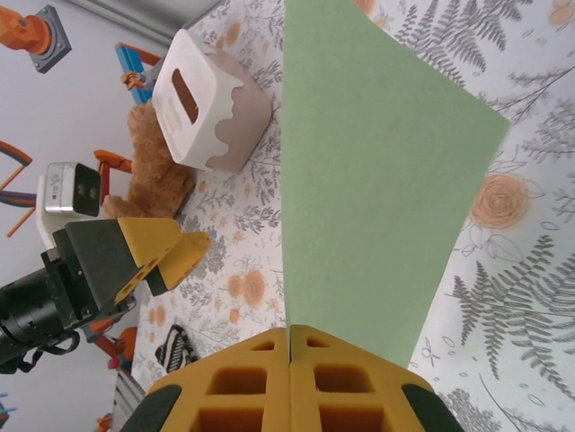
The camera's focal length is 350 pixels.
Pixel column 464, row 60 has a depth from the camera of 279 millimetres.
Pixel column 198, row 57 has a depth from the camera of 443 millimetres.
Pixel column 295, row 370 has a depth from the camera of 69 millimetres.
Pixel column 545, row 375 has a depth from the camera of 218 millimetres.
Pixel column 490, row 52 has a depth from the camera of 265 millimetres.
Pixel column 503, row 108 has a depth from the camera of 254 millimetres.
